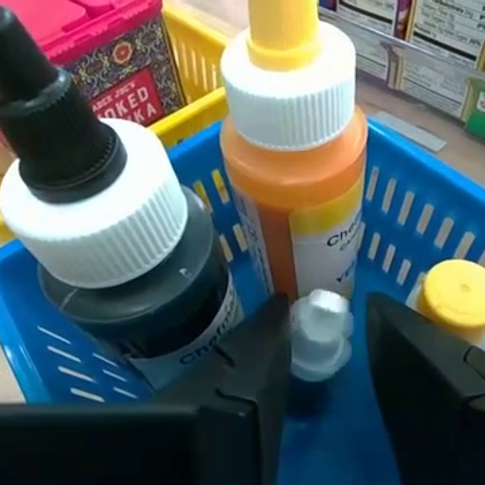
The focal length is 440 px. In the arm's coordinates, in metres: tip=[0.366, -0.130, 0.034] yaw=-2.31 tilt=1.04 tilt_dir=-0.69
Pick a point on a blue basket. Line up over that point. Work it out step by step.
Blue basket: pixel (55, 352)
Going straight down, the gripper lands at: (337, 316)
Offset right in the image ≈ -0.068 m
Offset up in the image ≈ -0.008 m
Image right, in the arm's axes = (cos(yaw), sin(yaw)) = (cos(-2.31), sin(-2.31)) = (-0.674, -0.739)
Image up, in the arm's axes = (-sin(yaw), cos(yaw)) = (0.739, -0.674)
Move = offset right × image right + offset up × image up = -0.068 × (-0.674, -0.739) + (-0.008) × (0.739, -0.674) = (0.040, 0.056) m
Goal = tip + move = (0.366, -0.130) + (0.040, 0.056) = (0.406, -0.074) m
Length of the move = √(0.040² + 0.056²) = 0.069 m
Lined up before the move (within 0.02 m)? 0.069 ≥ 0.02, so no
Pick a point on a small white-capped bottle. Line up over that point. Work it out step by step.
Small white-capped bottle: pixel (318, 326)
Going straight down, the gripper lands at: (337, 316)
Offset right in the image ≈ -0.004 m
Offset up in the image ≈ -0.006 m
Image right, in the arm's axes = (cos(yaw), sin(yaw)) = (cos(-2.31), sin(-2.31)) = (-0.674, -0.739)
Image up, in the arm's axes = (-sin(yaw), cos(yaw)) = (0.739, -0.674)
Move = offset right × image right + offset up × image up = -0.004 × (-0.674, -0.739) + (-0.006) × (0.739, -0.674) = (-0.002, 0.007) m
Goal = tip + move = (0.366, -0.130) + (-0.002, 0.007) = (0.364, -0.123) m
Length of the move = √((-0.002)² + 0.007²) = 0.007 m
Lined up before the move (within 0.02 m)? 0.007 < 0.02, so yes
